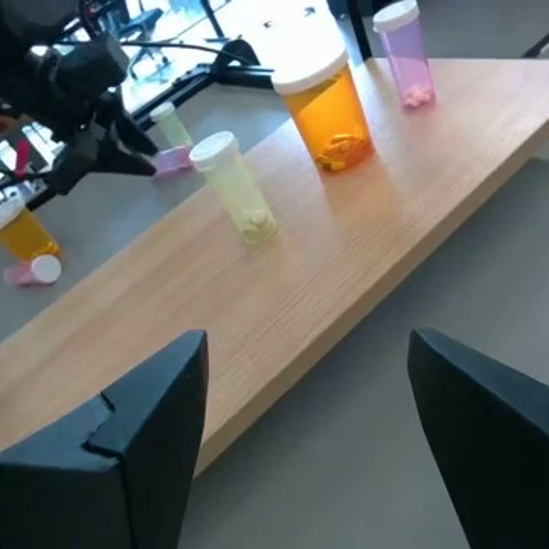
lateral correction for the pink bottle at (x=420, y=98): right
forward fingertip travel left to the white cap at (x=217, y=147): 16.8 centimetres
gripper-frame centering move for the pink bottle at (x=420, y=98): right 8.6 centimetres and up 4.8 centimetres
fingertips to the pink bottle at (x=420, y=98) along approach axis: 24.5 centimetres
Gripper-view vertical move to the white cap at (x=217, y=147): up
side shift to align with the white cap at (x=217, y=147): left 3.8 centimetres
